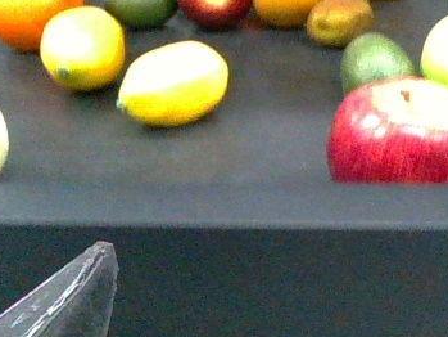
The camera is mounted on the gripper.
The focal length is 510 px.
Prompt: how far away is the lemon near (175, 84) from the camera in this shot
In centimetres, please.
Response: Roughly 36.8 cm from the viewpoint.

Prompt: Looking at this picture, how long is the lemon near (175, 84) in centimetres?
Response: About 8.7 cm.

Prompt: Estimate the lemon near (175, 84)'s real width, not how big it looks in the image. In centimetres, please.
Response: Just about 6.1 cm.

